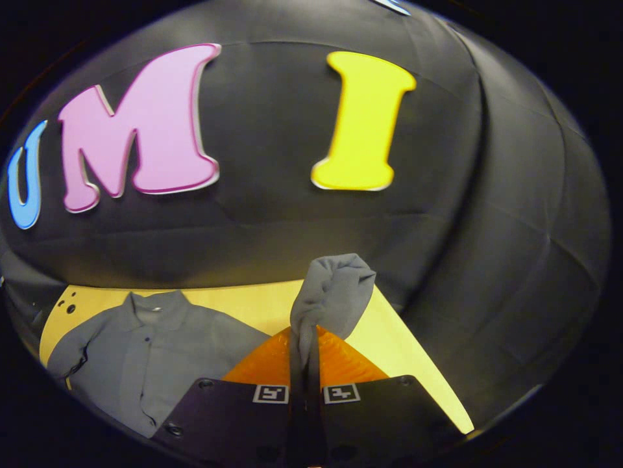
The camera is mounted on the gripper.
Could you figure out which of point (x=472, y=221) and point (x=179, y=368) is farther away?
point (x=472, y=221)
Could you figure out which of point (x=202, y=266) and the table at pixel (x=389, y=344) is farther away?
point (x=202, y=266)
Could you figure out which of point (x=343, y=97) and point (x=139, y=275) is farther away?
point (x=139, y=275)
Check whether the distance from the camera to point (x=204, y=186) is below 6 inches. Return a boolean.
false
